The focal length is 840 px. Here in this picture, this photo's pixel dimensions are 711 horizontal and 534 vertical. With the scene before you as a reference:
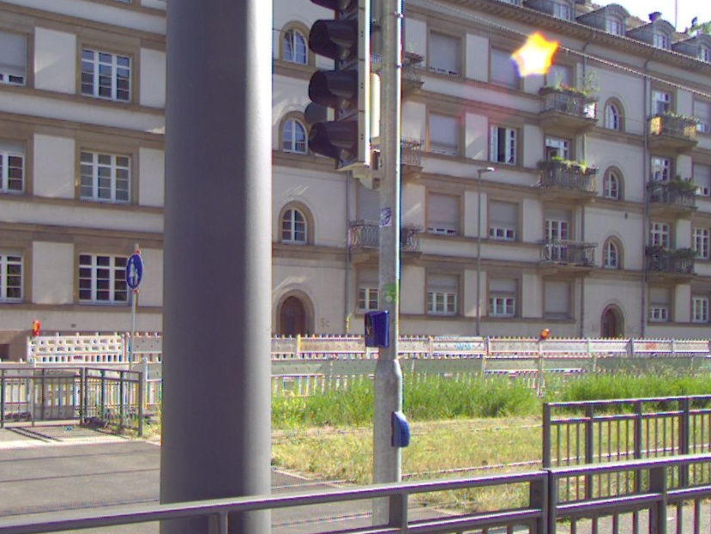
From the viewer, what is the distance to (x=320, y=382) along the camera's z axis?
56.8 ft

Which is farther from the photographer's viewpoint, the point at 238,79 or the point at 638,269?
the point at 638,269

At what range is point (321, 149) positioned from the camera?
4.93 m

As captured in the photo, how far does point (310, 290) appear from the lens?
3153 centimetres

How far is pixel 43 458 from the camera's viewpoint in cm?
929

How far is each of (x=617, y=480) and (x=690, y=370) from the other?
15285 millimetres

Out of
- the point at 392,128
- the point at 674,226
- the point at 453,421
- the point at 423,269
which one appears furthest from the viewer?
the point at 674,226

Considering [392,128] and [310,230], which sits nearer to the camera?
[392,128]

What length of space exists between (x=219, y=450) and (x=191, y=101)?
8.51 metres

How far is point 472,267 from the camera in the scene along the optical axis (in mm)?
37142

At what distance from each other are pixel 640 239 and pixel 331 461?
38306 mm

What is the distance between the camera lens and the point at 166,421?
12996 millimetres

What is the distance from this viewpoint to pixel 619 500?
26.6ft

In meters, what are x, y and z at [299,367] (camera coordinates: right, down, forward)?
(-1.14, 1.95, 17.10)

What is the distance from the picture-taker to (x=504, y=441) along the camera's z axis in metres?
11.8

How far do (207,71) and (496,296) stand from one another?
3696 cm

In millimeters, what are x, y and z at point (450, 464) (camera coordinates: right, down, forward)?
(1066, 2199, 10048)

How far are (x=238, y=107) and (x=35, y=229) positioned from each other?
78.5 ft

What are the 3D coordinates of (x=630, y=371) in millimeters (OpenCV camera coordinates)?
(6025, 2304, 20576)

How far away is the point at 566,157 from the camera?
4035 cm

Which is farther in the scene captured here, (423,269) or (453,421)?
(423,269)

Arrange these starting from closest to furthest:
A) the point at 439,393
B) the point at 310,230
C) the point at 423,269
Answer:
the point at 439,393
the point at 310,230
the point at 423,269

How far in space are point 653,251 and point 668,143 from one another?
214 inches
